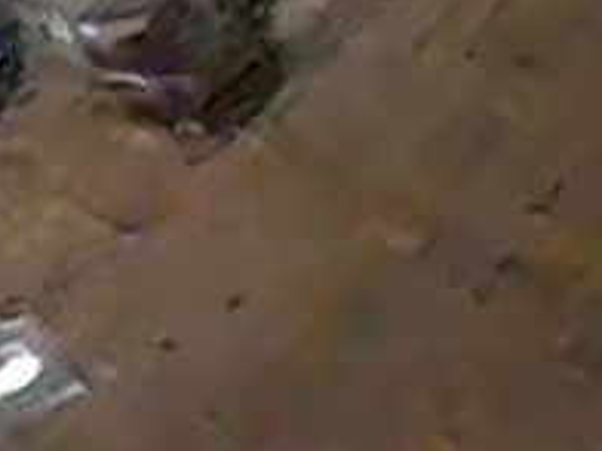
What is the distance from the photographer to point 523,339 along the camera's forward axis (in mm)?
748

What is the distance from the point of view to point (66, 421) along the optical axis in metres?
0.773

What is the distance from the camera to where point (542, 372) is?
742 mm

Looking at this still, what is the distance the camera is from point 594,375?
2.422 ft

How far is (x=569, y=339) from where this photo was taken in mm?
746
